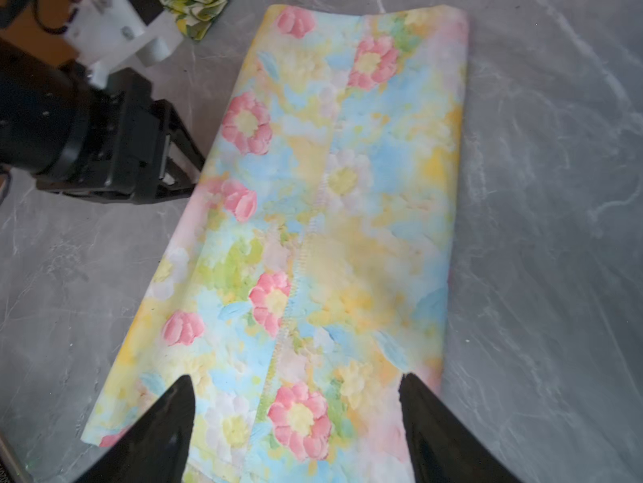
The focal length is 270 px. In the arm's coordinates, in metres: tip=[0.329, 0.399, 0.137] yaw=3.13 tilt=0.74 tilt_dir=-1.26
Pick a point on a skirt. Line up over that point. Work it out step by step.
Skirt: at (338, 230)
Going straight down, the gripper lands at: (339, 348)
Error right in the picture ≈ 0.001 m
Error up in the picture ≈ 0.080 m
Picture right, in the arm's axes = (cos(yaw), sin(yaw)) = (cos(3.13), sin(3.13)) = (-1.000, 0.012)
Picture up, in the arm's axes = (-sin(yaw), cos(yaw)) = (-0.012, -1.000)
Move = error right × picture right + error up × picture up = 0.001 × (-1.000, 0.012) + 0.080 × (-0.012, -1.000) = (-0.002, -0.080) m
Target = tip + move = (0.329, 0.399) + (-0.002, -0.080) = (0.327, 0.319) m
Distance to move = √((-0.002)² + (-0.080)²) = 0.080 m
Already lined up (within 0.02 m)? 0.080 ≥ 0.02, so no
